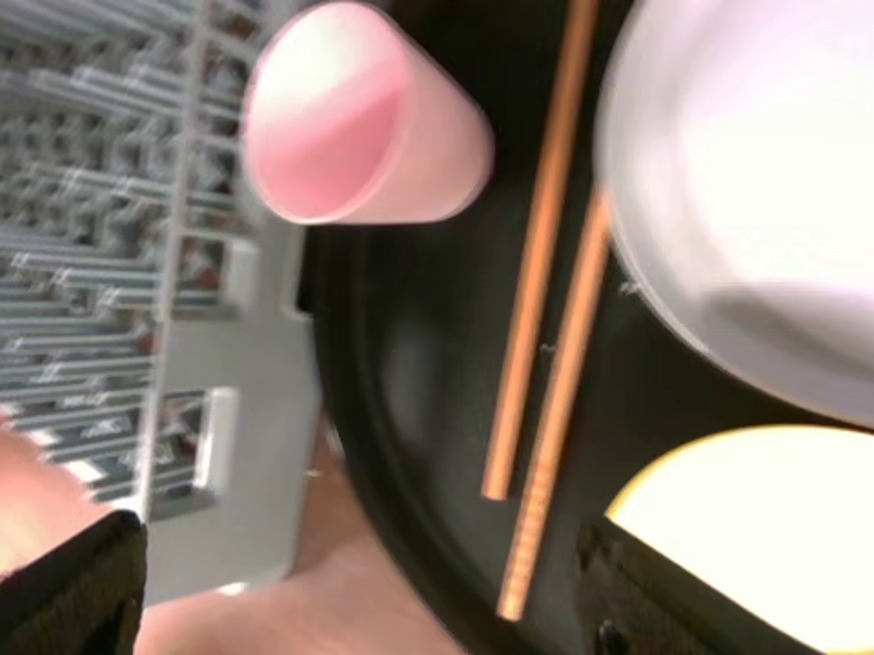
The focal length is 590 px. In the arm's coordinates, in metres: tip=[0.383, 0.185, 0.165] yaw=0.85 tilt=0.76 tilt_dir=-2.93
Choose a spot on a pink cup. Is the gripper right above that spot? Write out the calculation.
Pink cup: pixel (366, 130)
Spot straight below the gripper: (623, 415)
Error right in the picture ≈ -0.090 m
Error up in the picture ≈ 0.115 m
Picture right, in the arm's axes = (cos(yaw), sin(yaw)) = (cos(0.85), sin(0.85)) = (0.660, 0.751)
Picture up, in the arm's axes = (-sin(yaw), cos(yaw)) = (-0.751, 0.660)
Move = error right · picture right + error up · picture up = -0.090 · (0.660, 0.751) + 0.115 · (-0.751, 0.660) = (-0.146, 0.008) m
Goal = tip + move = (0.383, 0.185) + (-0.146, 0.008) = (0.237, 0.193) m
Distance to move = √((-0.146)² + 0.008²) = 0.146 m
Lined up (within 0.02 m)? 0.146 ≥ 0.02, so no
